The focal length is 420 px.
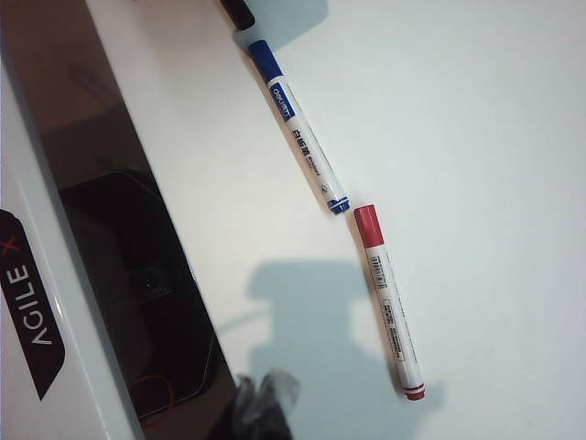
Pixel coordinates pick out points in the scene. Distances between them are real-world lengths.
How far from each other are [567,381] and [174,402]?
0.817m

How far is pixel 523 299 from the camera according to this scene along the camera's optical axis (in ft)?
1.085

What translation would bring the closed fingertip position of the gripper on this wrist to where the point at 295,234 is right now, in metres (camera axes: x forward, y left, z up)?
(0.226, -0.007, 0.025)

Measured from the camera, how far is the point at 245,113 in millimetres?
327

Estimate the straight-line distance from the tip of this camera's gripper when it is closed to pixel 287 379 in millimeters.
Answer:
230

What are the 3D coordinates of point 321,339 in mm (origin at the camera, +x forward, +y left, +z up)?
(316, -18, -92)

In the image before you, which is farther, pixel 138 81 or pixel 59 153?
pixel 59 153

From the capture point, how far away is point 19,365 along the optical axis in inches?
11.59

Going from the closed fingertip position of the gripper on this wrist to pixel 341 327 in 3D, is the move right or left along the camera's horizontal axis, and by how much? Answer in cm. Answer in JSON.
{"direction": "right", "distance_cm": 4.2}

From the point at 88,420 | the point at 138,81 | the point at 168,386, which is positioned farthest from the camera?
the point at 168,386

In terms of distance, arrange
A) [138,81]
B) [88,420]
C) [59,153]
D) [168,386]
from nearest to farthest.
[88,420] → [138,81] → [168,386] → [59,153]

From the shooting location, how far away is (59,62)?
110.0 cm

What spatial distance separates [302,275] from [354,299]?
44 mm

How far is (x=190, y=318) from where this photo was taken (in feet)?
3.086

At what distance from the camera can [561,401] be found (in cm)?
32.6

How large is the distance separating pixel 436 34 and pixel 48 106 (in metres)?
1.075

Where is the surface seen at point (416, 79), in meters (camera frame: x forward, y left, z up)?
(0.341, -0.096, 0.113)

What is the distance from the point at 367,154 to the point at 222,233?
13.0 centimetres

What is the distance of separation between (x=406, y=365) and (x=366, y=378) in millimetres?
32

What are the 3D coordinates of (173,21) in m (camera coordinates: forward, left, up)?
(0.329, 0.098, 0.155)

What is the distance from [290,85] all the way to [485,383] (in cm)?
27.7

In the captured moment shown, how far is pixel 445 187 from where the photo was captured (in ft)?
1.097

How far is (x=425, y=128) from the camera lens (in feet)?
1.107

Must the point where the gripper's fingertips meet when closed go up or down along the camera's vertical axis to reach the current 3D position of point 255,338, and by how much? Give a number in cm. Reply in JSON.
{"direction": "down", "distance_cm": 5.3}

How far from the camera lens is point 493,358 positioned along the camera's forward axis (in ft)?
1.065
